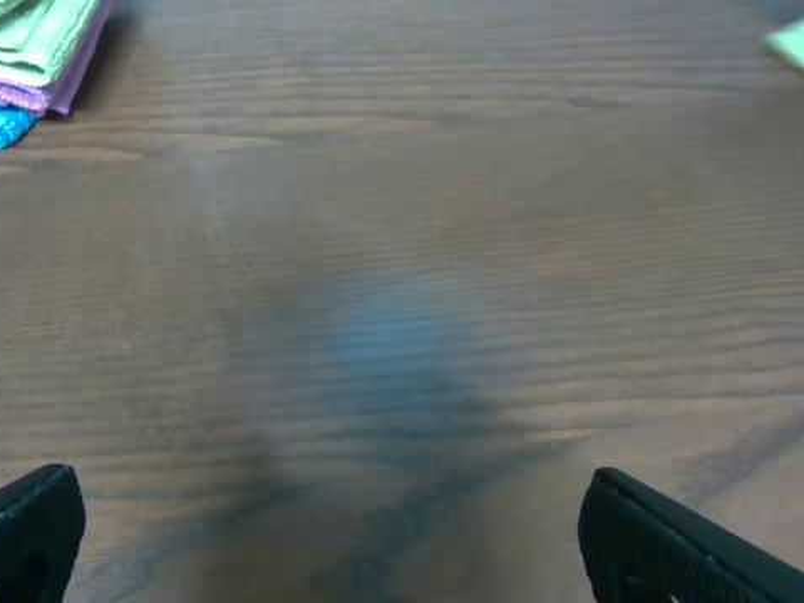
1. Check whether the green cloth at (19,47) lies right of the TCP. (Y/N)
N.
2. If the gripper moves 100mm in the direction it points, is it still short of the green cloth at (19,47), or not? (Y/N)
Y.
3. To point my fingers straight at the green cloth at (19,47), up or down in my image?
up
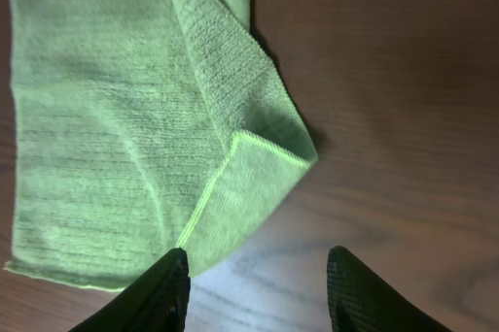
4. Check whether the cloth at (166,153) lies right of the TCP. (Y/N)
N.
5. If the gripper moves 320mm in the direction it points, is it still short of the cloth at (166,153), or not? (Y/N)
N.
